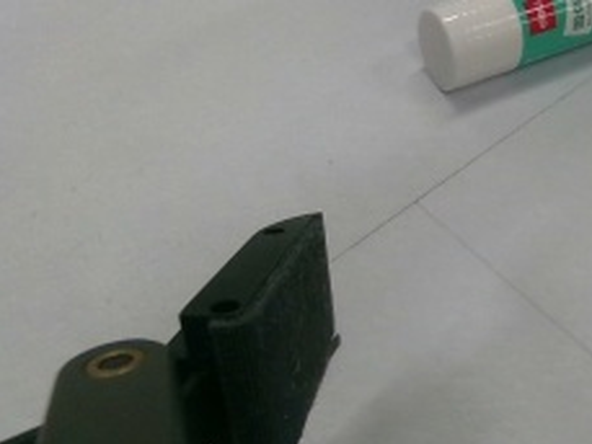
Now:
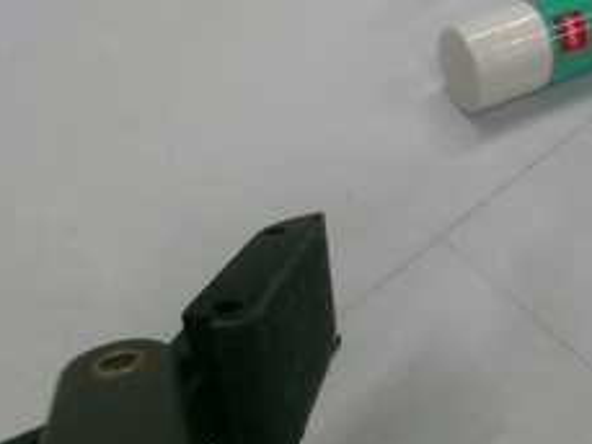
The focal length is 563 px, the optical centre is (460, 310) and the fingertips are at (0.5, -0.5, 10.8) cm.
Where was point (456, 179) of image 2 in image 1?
[431, 150]
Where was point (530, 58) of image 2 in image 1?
[502, 40]
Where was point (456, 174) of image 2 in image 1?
[432, 146]
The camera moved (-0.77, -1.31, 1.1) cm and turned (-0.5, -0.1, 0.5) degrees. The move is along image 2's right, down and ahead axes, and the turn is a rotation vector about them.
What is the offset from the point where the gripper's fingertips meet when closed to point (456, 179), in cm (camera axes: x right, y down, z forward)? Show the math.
Match in image 1: (431, 150)
Lens distortion: small
Without the rotation = (431, 150) rotated by (0.5, 0.1, -0.5) degrees = (430, 145)
Disparity in y = 145 - 179 = -34 px
Pixels from centre = 145 - 310 = -165 px
Depth = (focal length · move down - pixels from centre · move ahead) / disparity = (563 · (-1.31) - (-165) · 1.1) / (-34) = (-737.53 - (-181.5)) / (-34) = -556.03 / (-34) = 16.4 cm
Right of the camera = (x - centre x) · depth / focal length = (456 - 460) · 16.4 / 563 = -0.1 cm
Down from the camera = (y - centre y) · depth / focal length = (179 - 310) · 16.4 / 563 = -3.8 cm
Offset = (right, down, depth) - fingertips = (-0.1, -3.8, 16.4) - (0.5, -0.5, 10.8) = (-0.6, -3.3, 5.6) cm
Between the fingers? no
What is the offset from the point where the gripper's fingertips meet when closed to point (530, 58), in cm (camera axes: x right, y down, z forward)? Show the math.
Match in image 1: (502, 40)
Lens distortion: small
Without the rotation = (502, 40) rotated by (0.5, 0.1, -0.5) degrees = (501, 34)
Disparity in x = 501 - 530 = -29 px
Pixels from centre = 501 - 460 = 41 px
Depth = (focal length · move right - pixels from centre · move ahead) / disparity = (563 · (-0.77) - 41 · 1.1) / (-29) = (-433.51 - 45.1) / (-29) = -478.61 / (-29) = 16.5 cm
Right of the camera = (x - centre x) · depth / focal length = (530 - 460) · 16.5 / 563 = 2.1 cm
Down from the camera = (y - centre y) · depth / focal length = (58 - 310) · 16.5 / 563 = -7.4 cm
Offset = (right, down, depth) - fingertips = (2.1, -7.4, 16.5) - (0.5, -0.5, 10.8) = (1.6, -6.9, 5.7) cm
Between the fingers? no
